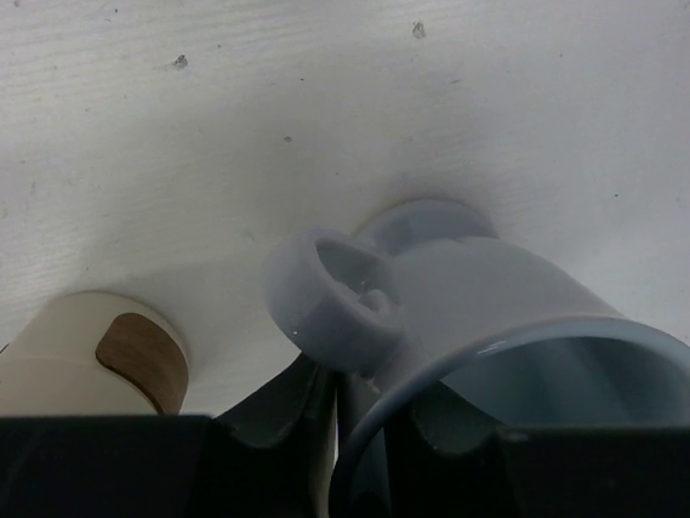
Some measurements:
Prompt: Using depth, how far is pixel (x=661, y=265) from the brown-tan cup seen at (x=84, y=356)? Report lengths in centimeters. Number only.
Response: 22.0

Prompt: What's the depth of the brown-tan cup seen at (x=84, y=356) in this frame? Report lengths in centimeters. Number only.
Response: 15.9

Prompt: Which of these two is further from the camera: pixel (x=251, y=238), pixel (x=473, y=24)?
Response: pixel (x=251, y=238)

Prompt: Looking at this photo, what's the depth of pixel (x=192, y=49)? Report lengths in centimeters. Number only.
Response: 14.4

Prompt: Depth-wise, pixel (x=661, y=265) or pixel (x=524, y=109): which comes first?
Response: pixel (x=524, y=109)

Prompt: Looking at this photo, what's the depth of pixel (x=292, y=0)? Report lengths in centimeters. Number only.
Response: 13.8

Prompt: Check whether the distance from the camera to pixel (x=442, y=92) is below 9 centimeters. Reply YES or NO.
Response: NO

